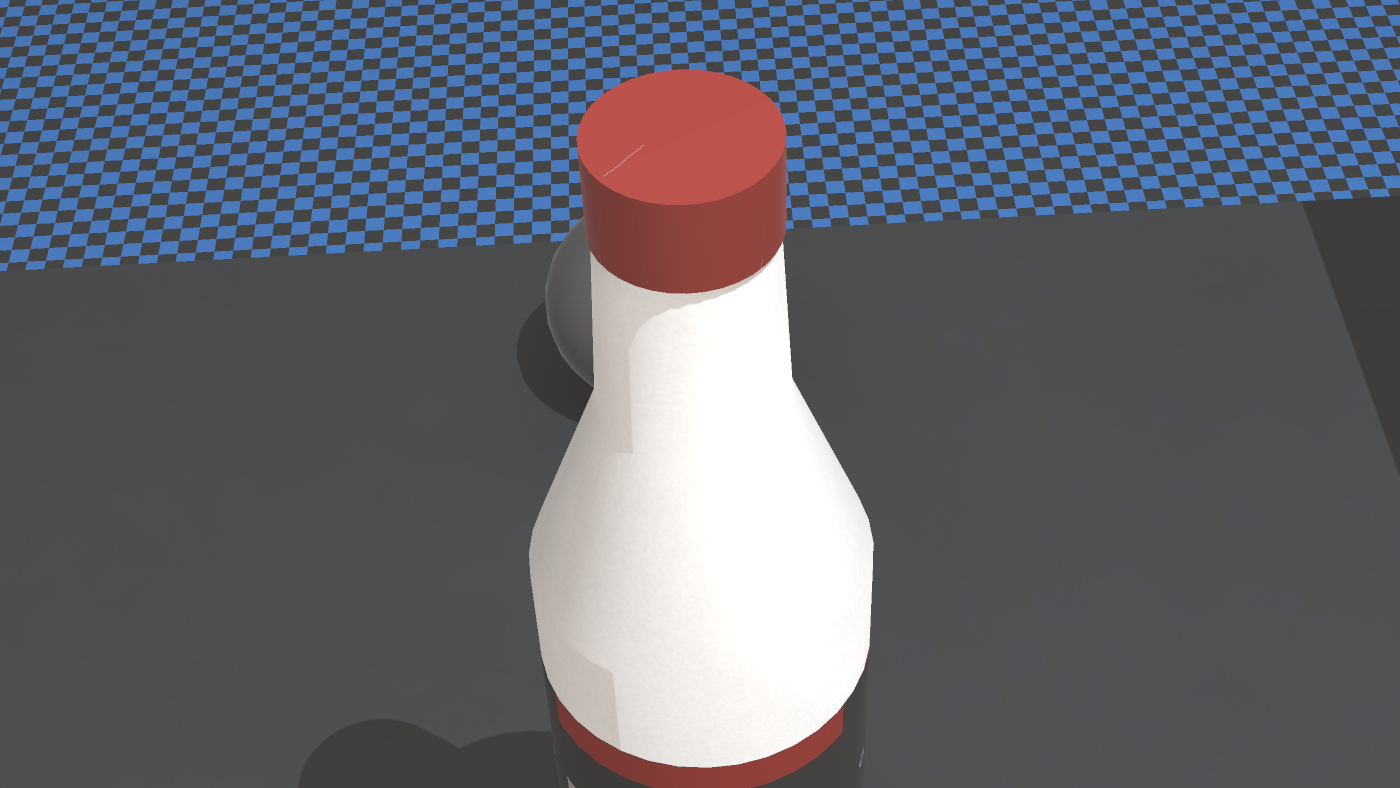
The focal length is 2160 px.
Judging by eye, the bottle at (x=698, y=475) is thirty-four centimetres from the camera.
The spot at (x=569, y=280) sits fifty-six centimetres from the camera.
The z-distance from the camera to the spot at (x=561, y=272) is fifty-six centimetres.
The distance between the lens and the spot at (x=123, y=90) is one hundred eighty-eight centimetres.
Measured from the camera, the closer of the spot at (x=684, y=310) and the spot at (x=541, y=741) is the spot at (x=684, y=310).
Along the camera's viewing axis, the spot at (x=587, y=721) is thirty-eight centimetres out.
Relative to the camera, the spot at (x=1200, y=141) sits at a depth of one hundred seventy-nine centimetres.
